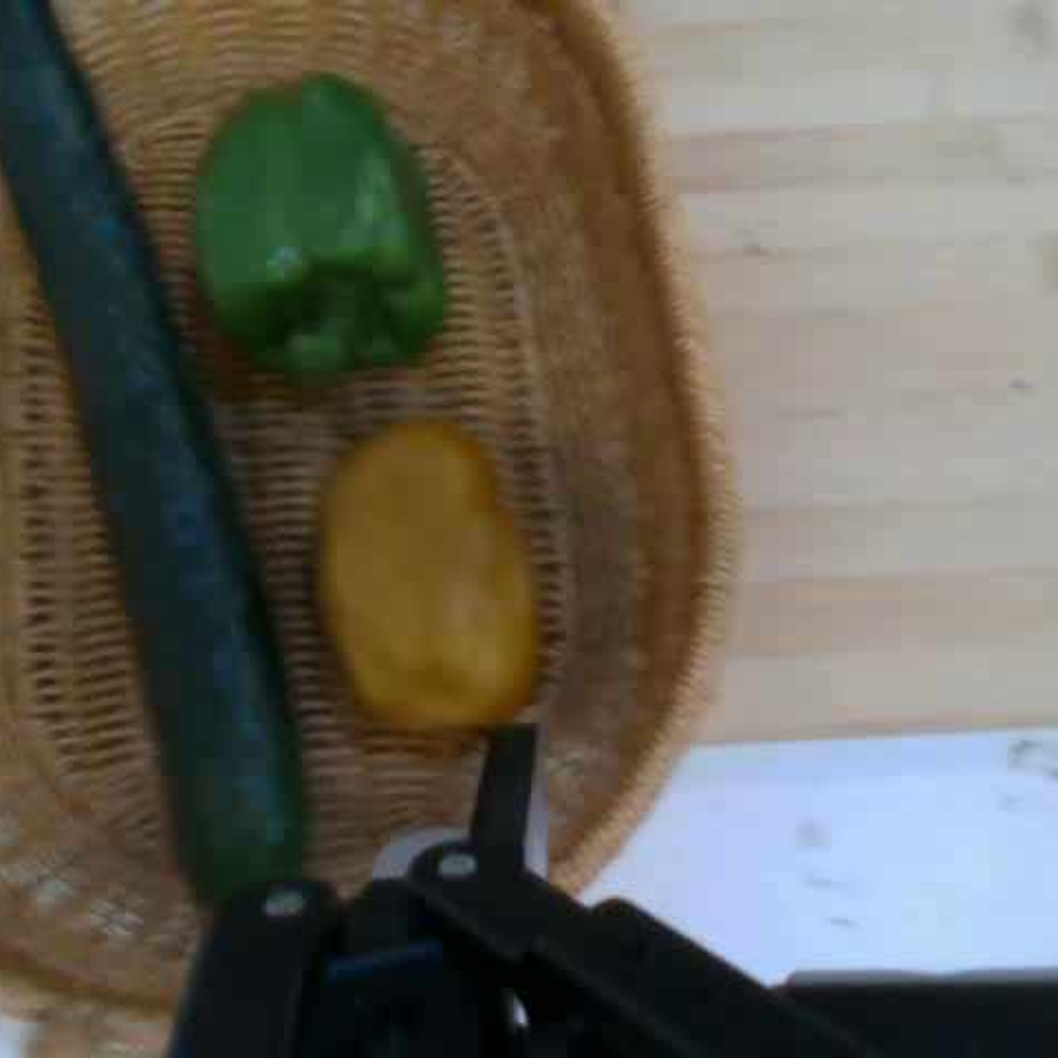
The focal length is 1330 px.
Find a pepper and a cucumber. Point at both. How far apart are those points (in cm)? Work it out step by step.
Pepper: pixel (322, 270), depth ≈ 37.7 cm
Cucumber: pixel (195, 596), depth ≈ 36.2 cm
Difference across the image ≈ 9.7 cm
Depth difference = 37.7 - 36.2 = 1.5 cm
Distance = sqrt(difference across the image^2 + depth difference^2) = sqrt(9.7^2 + 1.5^2) = 9.8 cm
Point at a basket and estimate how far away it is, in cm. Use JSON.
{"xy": [34, 891], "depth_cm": 36.5}
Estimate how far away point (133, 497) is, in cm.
36.8
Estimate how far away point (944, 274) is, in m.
0.451
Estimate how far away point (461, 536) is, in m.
0.366
